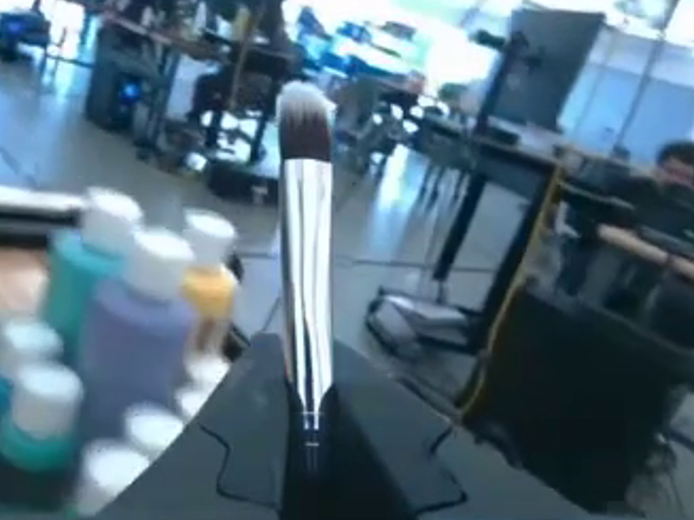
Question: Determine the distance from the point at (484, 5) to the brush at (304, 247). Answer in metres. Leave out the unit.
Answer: 5.535

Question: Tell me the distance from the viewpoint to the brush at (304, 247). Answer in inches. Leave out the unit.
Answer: 3.6

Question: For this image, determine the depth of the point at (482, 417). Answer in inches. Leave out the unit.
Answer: 101.9

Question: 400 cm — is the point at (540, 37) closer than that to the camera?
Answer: yes

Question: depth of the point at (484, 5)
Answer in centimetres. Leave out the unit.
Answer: 522.5

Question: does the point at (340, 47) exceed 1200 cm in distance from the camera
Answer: no

